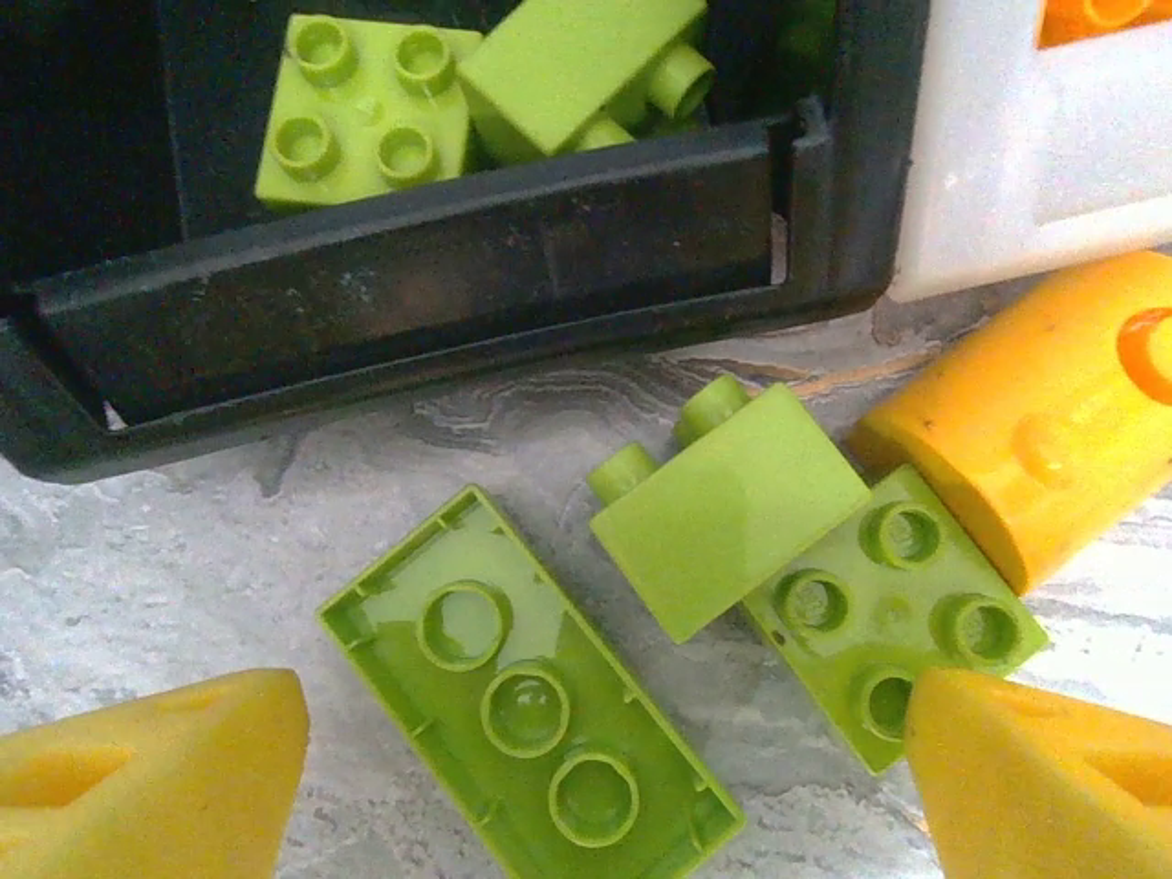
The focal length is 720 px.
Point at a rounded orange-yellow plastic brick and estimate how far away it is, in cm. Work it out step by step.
Pixel: (1046, 440)
Endpoints: (987, 324), (1132, 510)
Size in the image = sqrt((1132 - 987)^2 + (510 - 324)^2) = 236 px
Physical size: about 3.2 cm
Distance from the camera = focal length * physical size / size in the image = 720 * 3.2 / 236 = 9.8 cm
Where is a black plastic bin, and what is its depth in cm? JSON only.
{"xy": [460, 277], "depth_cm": 9.0}
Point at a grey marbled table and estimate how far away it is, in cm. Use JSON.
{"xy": [167, 531], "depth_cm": 12.5}
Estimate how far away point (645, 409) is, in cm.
12.5
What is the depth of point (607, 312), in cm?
9.5
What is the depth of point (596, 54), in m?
0.099
